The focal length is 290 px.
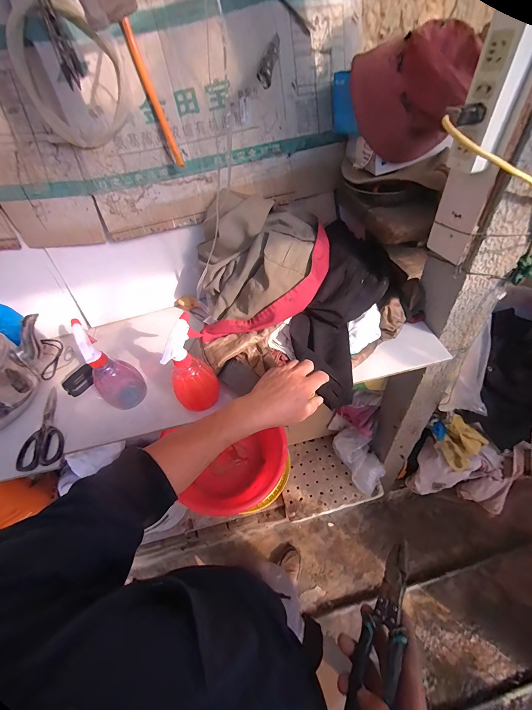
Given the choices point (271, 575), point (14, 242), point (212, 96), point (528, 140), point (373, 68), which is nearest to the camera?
point (528, 140)

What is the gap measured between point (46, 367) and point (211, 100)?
2.294ft

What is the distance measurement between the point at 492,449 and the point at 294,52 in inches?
46.02

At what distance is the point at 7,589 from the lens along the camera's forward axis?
0.185 metres

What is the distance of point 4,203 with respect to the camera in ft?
1.973

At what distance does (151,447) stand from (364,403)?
0.773 metres

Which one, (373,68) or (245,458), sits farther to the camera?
(245,458)

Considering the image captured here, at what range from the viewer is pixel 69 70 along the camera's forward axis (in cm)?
51.4

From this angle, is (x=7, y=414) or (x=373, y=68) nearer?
(x=373, y=68)

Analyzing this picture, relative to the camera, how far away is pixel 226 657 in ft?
0.814

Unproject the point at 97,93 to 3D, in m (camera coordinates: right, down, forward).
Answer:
(-0.321, -0.498, 0.543)

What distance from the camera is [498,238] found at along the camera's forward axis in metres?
0.465

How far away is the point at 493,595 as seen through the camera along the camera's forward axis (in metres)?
1.108

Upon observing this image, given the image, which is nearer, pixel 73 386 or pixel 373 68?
pixel 373 68

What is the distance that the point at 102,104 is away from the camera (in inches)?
21.73

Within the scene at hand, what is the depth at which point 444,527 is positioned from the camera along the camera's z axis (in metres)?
1.270

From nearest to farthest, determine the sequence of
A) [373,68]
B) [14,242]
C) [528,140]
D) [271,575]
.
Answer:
1. [528,140]
2. [373,68]
3. [14,242]
4. [271,575]

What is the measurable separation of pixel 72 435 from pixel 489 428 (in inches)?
44.89

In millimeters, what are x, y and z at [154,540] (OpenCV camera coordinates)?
(-428, 713, 1099)

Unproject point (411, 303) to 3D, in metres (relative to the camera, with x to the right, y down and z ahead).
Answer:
(0.321, -0.113, 0.629)

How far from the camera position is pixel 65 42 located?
495 mm

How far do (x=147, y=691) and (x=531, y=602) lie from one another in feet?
5.315

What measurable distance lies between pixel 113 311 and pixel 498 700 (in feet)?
5.904
